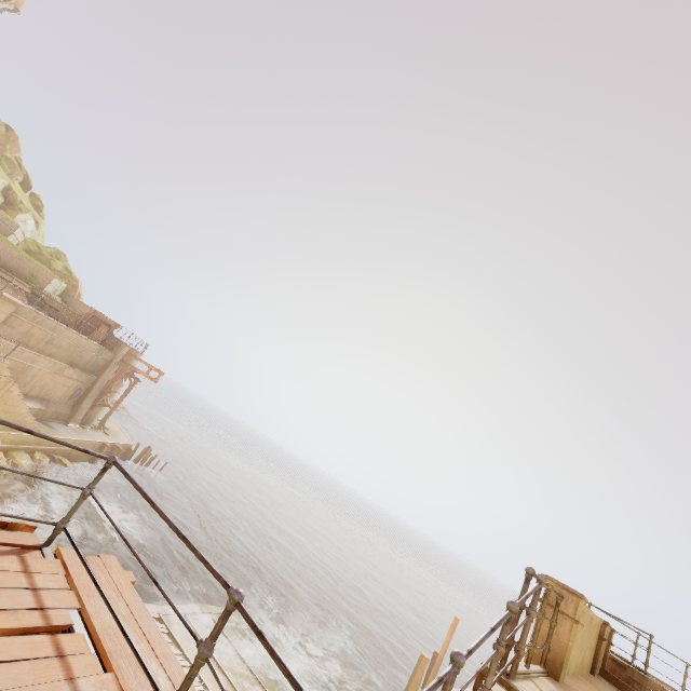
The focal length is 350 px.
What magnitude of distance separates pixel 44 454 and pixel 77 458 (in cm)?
353

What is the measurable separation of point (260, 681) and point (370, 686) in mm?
10966

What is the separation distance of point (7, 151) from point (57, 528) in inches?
1684

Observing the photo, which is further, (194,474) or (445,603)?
(445,603)

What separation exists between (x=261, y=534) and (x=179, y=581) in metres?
19.6

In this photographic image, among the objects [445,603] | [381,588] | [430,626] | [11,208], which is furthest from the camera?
[445,603]

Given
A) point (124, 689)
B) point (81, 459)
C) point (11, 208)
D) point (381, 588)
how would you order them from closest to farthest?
point (124, 689)
point (81, 459)
point (11, 208)
point (381, 588)

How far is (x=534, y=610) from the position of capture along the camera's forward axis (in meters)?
3.63

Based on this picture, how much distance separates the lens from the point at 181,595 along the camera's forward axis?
18.3 meters

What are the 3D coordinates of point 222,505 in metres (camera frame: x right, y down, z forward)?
(-14.09, 18.43, 39.72)

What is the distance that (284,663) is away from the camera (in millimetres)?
2033

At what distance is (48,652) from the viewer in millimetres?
2381

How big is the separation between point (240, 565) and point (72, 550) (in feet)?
91.3

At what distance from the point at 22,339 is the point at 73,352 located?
13.2 feet

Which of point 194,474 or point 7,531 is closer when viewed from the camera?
point 7,531

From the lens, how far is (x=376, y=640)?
2797cm

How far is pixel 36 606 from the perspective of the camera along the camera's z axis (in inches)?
105

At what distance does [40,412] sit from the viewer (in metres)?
22.9

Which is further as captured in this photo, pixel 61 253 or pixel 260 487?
pixel 260 487

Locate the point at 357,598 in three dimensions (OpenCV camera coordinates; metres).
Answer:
(1.29, 26.31, 35.91)

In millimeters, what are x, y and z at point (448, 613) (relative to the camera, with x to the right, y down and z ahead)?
(17002, 44240, 56969)

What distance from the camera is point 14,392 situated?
1759cm

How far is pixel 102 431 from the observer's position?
29172 mm
